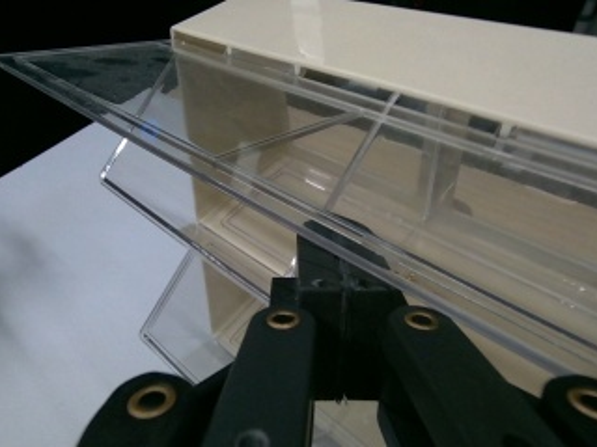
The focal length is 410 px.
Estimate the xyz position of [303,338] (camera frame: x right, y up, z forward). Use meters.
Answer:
(0.001, -0.018, 0.065)

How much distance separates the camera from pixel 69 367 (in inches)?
14.52

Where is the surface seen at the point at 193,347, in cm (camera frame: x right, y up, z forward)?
(-8.9, -10.5, 33.9)

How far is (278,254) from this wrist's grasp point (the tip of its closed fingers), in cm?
14.9

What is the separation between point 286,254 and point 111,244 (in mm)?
297

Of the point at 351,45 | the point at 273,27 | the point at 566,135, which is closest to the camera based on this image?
the point at 566,135

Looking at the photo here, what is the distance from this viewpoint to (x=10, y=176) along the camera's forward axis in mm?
596

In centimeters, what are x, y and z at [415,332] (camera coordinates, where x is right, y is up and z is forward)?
(1.9, -1.8, 6.8)

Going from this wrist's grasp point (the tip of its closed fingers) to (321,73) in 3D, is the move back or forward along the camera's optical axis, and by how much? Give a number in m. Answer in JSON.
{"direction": "forward", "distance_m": 0.057}

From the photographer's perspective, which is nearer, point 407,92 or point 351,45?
point 407,92

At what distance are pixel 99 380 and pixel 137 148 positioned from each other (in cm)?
24.0

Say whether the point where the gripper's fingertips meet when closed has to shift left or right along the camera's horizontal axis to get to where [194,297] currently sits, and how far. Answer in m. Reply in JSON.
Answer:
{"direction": "left", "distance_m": 0.088}

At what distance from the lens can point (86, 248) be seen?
0.469 m

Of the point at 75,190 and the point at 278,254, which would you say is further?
the point at 75,190

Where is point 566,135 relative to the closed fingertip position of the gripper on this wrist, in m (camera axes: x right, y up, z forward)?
(0.074, 0.033, 0.009)

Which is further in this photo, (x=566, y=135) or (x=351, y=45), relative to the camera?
(x=351, y=45)

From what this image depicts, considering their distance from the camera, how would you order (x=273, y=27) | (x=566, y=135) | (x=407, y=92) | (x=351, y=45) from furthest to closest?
(x=273, y=27)
(x=351, y=45)
(x=407, y=92)
(x=566, y=135)

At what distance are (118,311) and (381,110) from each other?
351mm

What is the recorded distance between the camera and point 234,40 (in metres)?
0.196

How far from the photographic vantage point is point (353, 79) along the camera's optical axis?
161mm

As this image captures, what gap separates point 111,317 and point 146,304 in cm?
3.7

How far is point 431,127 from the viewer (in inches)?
5.90

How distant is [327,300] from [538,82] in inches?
4.53

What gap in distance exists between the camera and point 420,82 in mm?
150

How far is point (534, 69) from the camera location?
14.6cm

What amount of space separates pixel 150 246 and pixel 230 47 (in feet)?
1.037

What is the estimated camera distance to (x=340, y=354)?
80 mm
